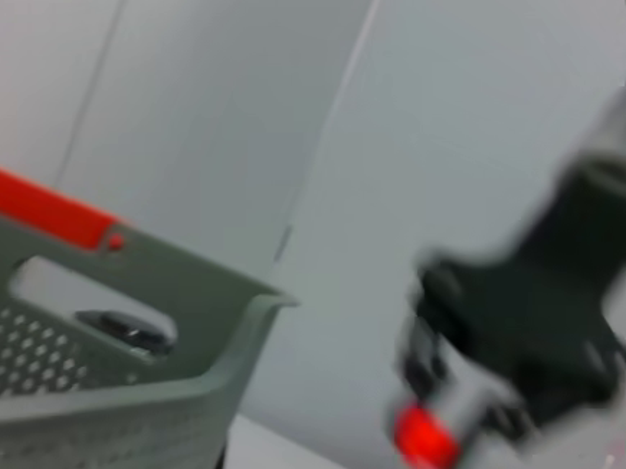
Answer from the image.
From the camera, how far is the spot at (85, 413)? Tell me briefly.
It's 0.257 m away.
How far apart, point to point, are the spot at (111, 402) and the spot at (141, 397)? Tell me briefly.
Roughly 0.018 m.
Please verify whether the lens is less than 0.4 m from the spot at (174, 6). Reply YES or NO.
NO
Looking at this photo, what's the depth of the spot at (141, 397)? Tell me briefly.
Depth: 0.289 m.
